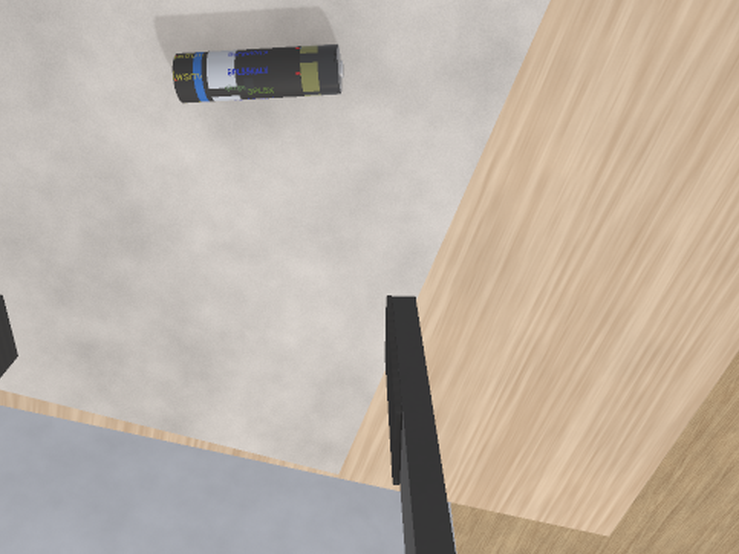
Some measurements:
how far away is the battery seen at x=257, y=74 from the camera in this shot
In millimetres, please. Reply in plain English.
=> The depth is 273 mm.
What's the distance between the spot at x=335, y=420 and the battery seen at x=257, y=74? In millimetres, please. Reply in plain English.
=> Somewhere around 213 mm.
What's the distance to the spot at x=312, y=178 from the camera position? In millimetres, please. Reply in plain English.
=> I'd estimate 319 mm.
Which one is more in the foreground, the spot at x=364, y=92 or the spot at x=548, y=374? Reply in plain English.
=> It looks like the spot at x=364, y=92 is nearer.
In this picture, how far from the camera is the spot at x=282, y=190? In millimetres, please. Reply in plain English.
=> Close to 322 mm.
